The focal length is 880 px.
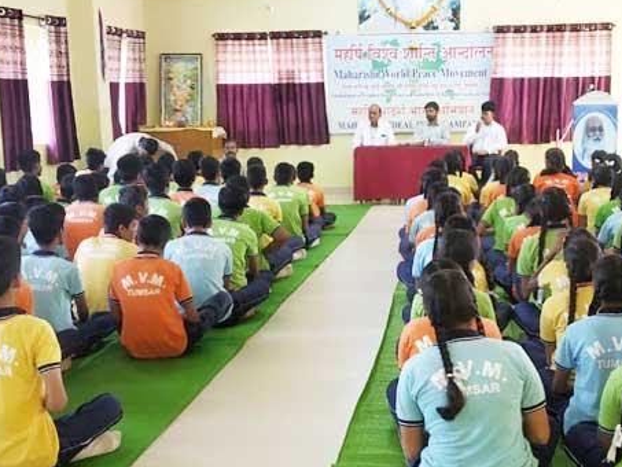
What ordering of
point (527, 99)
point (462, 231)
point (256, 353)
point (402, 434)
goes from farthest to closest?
point (527, 99)
point (256, 353)
point (462, 231)
point (402, 434)

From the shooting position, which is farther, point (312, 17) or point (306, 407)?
point (312, 17)

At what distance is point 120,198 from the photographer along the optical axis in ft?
18.9

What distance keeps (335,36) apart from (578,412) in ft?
33.1

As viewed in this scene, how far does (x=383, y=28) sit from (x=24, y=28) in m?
5.03

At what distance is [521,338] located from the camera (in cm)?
501

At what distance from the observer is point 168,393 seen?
4348mm

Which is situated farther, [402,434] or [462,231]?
[462,231]

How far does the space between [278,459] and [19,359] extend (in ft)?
3.60

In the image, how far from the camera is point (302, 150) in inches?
516

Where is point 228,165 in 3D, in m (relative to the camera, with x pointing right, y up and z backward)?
(-0.75, 0.62, -8.01)

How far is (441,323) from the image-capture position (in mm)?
2693

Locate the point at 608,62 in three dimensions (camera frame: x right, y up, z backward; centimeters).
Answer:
(413, 237, -1208)

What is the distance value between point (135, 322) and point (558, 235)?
2322 mm

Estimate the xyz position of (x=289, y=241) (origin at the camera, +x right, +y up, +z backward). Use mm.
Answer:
(-180, -62, -7222)

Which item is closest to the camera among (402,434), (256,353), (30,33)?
(402,434)

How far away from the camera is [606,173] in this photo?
6846 mm

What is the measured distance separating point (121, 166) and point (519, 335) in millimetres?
3442

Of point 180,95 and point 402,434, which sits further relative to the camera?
point 180,95

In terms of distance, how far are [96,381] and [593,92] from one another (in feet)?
26.6

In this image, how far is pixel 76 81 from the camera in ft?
36.1

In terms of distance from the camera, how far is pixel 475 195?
8.69 metres

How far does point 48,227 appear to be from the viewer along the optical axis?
4.44m
